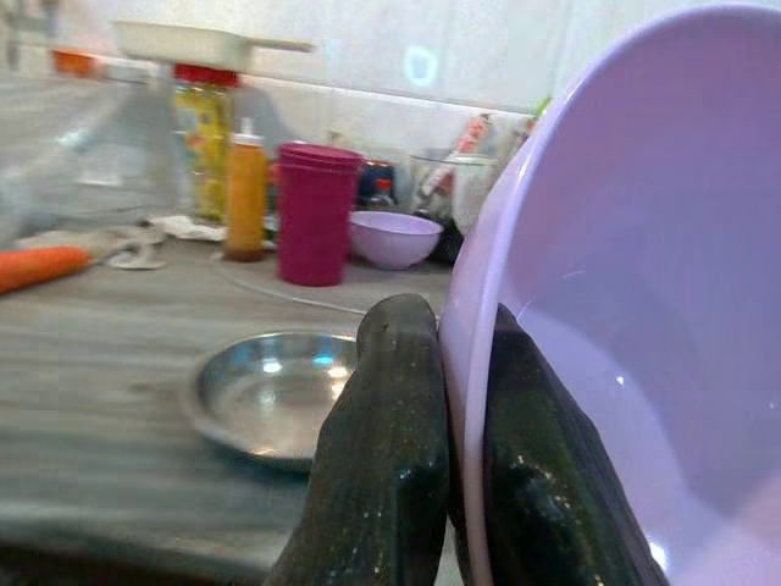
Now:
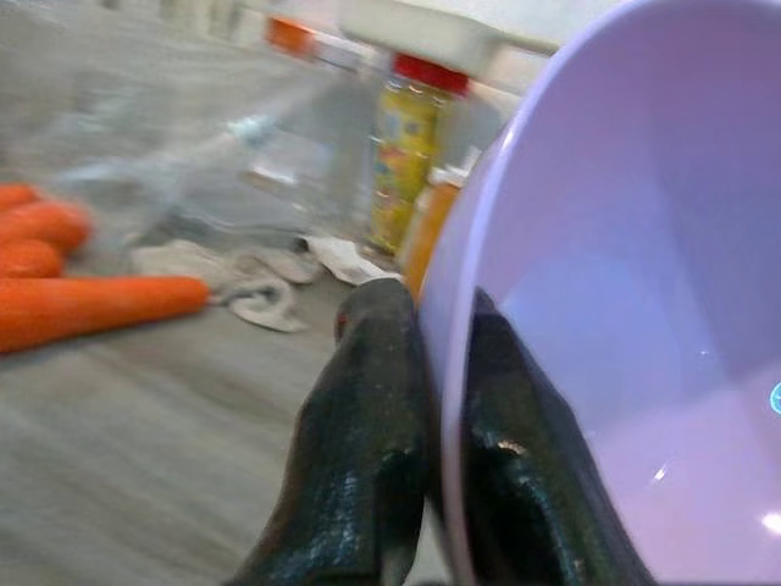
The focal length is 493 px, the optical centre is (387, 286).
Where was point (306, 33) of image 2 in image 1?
[91, 59]
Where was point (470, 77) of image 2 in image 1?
[236, 72]
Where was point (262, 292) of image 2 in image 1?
[126, 249]
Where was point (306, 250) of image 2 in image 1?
[150, 225]
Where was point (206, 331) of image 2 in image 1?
[96, 278]
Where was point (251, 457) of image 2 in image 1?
[158, 318]
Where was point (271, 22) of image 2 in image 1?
[53, 54]
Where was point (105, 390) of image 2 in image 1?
[45, 311]
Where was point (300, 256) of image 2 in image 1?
[146, 229]
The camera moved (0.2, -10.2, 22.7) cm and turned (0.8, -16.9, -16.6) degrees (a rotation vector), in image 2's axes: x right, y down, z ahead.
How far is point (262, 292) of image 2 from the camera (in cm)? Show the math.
In image 1: (126, 249)
Lens distortion: small
Without the rotation = (126, 249) rotated by (-0.8, 16.9, 16.6) degrees = (307, 213)
Shift in y = 213 - 292 = -79 px
Pixels from centre = 213 - 286 = -73 px
Depth = (focal length · move down - pixels from centre · move ahead) / shift = (493 · (-10.2) - (-73) · 22.7) / (-79) = (-5028.6 - (-1657.1)) / (-79) = -3371.5 / (-79) = 42.7 cm
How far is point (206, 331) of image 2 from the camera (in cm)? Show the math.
In image 1: (96, 278)
Lens distortion: small
Without the rotation = (96, 278) rotated by (-0.8, 16.9, 16.6) degrees = (277, 231)
Shift in y = 231 - 331 = -100 px
Pixels from centre = 231 - 286 = -55 px
Depth = (focal length · move down - pixels from centre · move ahead) / shift = (493 · (-10.2) - (-55) · 22.7) / (-100) = (-5028.6 - (-1248.5)) / (-100) = -3780.1 / (-100) = 37.8 cm
